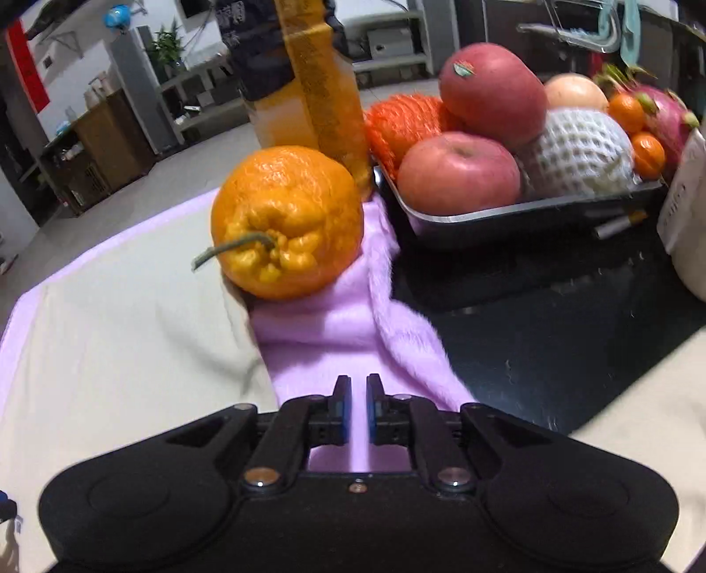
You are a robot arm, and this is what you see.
how far away is pixel (494,395) from the camera in this shot
Use cm. A rough figure will do. Tell me briefly.
Depth: 15cm.
What's the distance between pixel (494,395) and pixel (164,504)? Use cm. A rough figure will do. Tell me briefly.
I get 14cm.
In this photo, does pixel (202,106) lie less than 78cm from the point the shot was taken from? Write 1 for yes and 0 for no.
0
Pixel (197,230) — depth? Use cm. A rough figure will do. Tell me briefly.
Pixel (197,230) sits about 32cm away.
